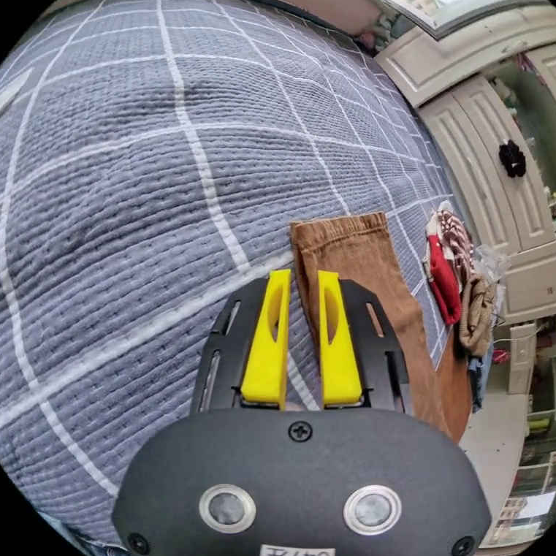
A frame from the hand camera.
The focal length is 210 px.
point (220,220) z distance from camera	0.276m
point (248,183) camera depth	0.311m
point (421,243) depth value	0.684m
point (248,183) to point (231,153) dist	0.061m
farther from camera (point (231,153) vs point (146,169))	point (231,153)
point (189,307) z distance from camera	0.231m
